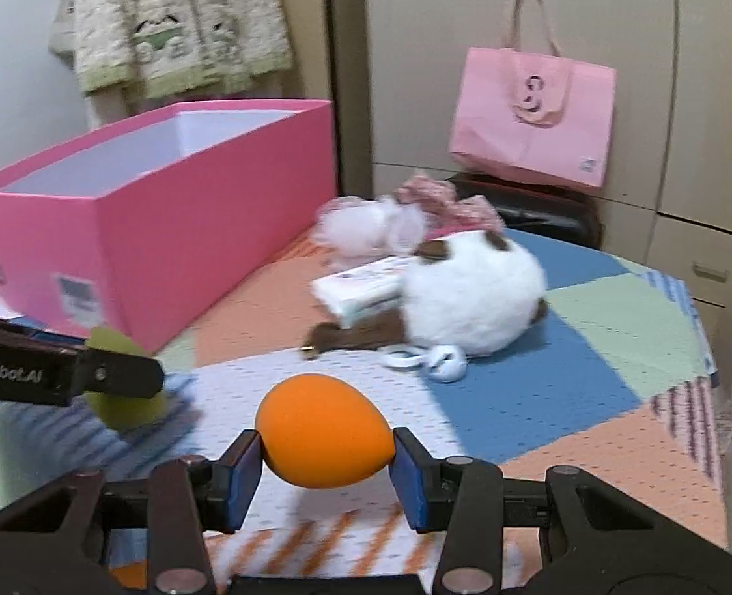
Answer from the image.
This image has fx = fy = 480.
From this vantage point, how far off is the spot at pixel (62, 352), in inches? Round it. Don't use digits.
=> five inches
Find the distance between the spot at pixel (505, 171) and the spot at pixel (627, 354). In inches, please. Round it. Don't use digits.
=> twenty-nine inches
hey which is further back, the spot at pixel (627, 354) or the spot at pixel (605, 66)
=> the spot at pixel (605, 66)
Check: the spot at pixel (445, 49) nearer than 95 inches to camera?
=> yes
